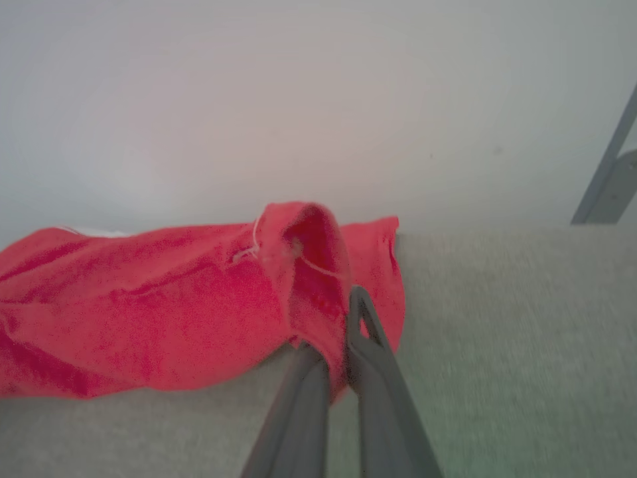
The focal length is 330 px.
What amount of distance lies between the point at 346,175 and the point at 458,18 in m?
0.161

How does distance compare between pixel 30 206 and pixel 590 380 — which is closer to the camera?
pixel 590 380

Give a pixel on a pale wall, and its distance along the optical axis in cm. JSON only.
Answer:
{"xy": [249, 100], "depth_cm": 28.4}

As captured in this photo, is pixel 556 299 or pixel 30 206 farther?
pixel 30 206

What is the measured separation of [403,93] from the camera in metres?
0.264

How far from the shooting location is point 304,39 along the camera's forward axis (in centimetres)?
24.2

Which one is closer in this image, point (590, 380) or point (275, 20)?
point (590, 380)

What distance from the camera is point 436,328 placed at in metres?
0.202

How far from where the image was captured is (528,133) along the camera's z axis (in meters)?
0.276

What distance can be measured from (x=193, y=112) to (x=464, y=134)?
246 mm

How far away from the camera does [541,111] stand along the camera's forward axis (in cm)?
26.0

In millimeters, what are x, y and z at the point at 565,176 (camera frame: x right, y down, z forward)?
(245, -62, 306)

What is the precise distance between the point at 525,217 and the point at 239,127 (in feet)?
1.047

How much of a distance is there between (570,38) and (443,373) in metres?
0.251

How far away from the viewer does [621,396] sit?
15.5 cm

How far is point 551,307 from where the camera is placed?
0.640 feet

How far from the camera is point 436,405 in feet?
0.563

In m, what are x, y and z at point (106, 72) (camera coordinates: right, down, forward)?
(-0.181, -0.142, 0.284)
